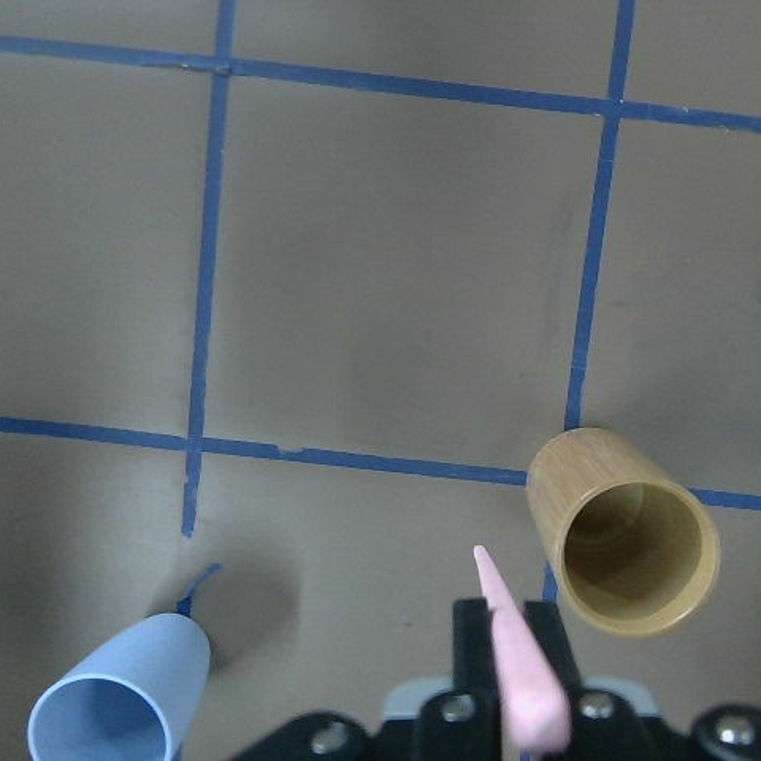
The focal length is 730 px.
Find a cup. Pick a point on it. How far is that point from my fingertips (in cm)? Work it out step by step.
Where the fingertips would meet: at (506, 651), depth ~ 16.0 cm
Cup: at (628, 538), depth ~ 46.2 cm
Forward = object depth - fingertip depth = 46.2 - 16.0 = 30.2 cm
Right of the fingertips ~ 9.8 cm
Down from the fingertips ~ 4.2 cm
Straight-line distance = sqrt(forward**2 + right**2 + down**2) = sqrt(30.2**2 + 9.8**2 + 4.2**2) = 32.0 cm
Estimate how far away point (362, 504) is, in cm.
48.7
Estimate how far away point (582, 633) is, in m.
0.499
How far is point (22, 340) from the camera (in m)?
0.474
